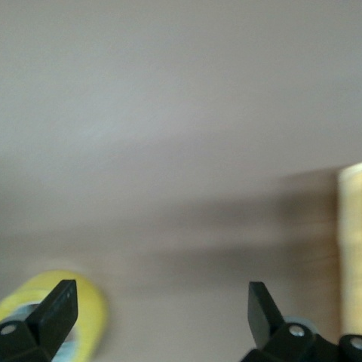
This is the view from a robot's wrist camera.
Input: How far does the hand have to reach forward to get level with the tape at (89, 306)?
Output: 162 mm or so.
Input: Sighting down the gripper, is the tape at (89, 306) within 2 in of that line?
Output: Nope
